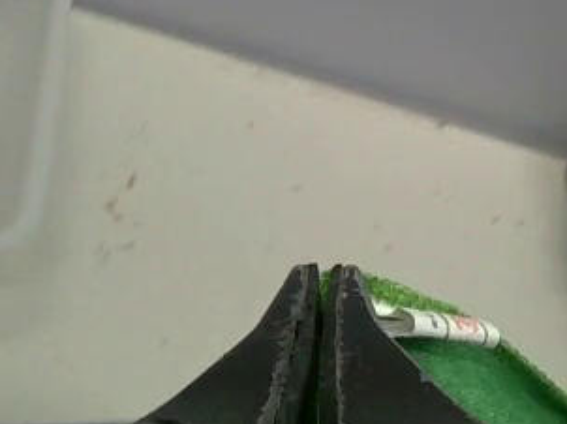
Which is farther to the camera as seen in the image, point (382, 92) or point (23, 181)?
point (382, 92)

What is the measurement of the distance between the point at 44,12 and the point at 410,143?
16.20 inches

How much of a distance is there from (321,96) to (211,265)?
268 mm

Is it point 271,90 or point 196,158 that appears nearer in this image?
point 196,158

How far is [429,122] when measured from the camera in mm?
870

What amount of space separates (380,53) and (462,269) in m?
0.256

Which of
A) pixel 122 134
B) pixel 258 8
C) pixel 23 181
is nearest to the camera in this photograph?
pixel 23 181

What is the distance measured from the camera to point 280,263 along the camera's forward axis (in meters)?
0.680

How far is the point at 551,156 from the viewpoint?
3.018 feet

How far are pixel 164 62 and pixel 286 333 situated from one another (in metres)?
0.691

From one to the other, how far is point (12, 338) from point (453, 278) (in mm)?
411

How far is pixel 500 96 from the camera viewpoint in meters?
0.859

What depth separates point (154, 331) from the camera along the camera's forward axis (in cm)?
59.9

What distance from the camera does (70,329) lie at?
1.892 feet

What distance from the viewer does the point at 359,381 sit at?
8.9 centimetres

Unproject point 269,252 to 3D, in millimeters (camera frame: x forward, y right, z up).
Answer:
(680, -11, -36)

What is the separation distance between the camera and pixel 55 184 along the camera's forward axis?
2.104 ft

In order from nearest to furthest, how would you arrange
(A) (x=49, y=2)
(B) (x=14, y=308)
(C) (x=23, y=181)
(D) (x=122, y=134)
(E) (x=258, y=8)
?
(C) (x=23, y=181) → (B) (x=14, y=308) → (A) (x=49, y=2) → (D) (x=122, y=134) → (E) (x=258, y=8)

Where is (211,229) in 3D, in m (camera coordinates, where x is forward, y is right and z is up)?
(0.671, -0.063, -0.015)

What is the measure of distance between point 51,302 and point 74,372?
5.8cm

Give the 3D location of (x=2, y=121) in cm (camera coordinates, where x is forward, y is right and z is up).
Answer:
(65.6, -24.0, 8.0)

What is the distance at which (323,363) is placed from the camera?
3.92 inches

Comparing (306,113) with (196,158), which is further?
(306,113)
